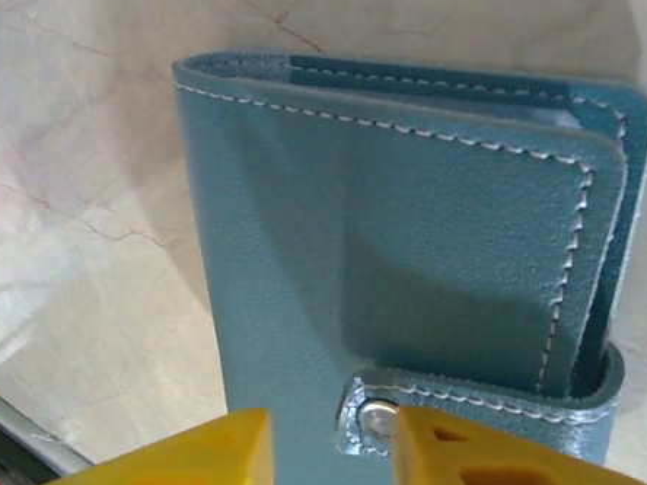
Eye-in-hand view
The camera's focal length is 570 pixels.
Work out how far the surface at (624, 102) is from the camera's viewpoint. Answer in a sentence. Relative to the camera, the surface at (624, 102) sits at a depth of 7.3 centimeters.
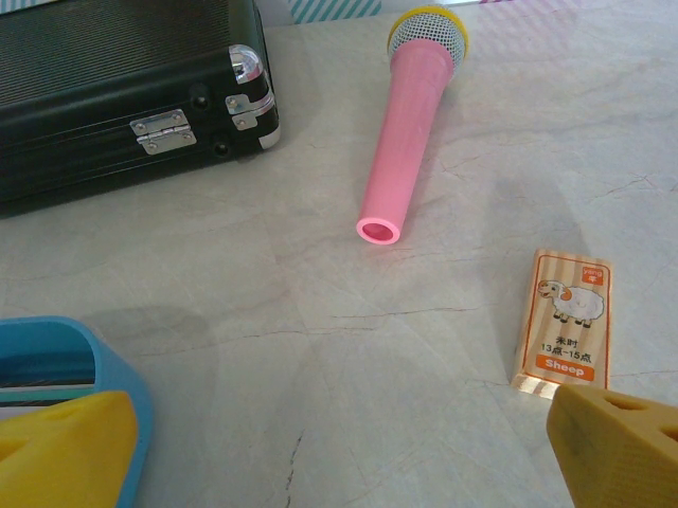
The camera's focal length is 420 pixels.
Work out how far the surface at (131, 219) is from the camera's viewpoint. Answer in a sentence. Relative to the camera, the surface at (131, 219) sits at a depth of 25.6 centimeters.
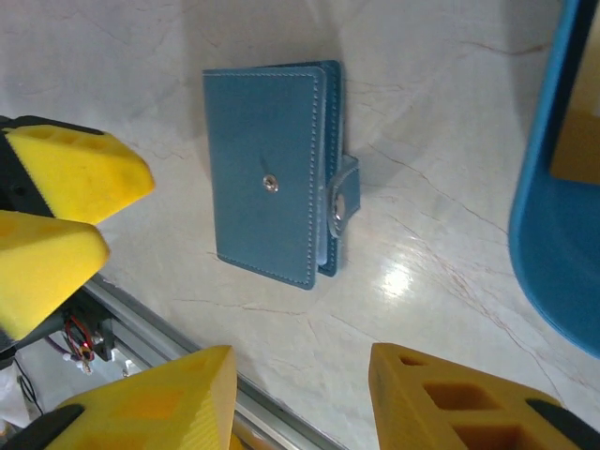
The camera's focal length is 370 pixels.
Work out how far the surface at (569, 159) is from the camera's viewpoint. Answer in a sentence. Relative to the camera, the surface at (569, 159) sits at a depth of 11.6 centimeters.
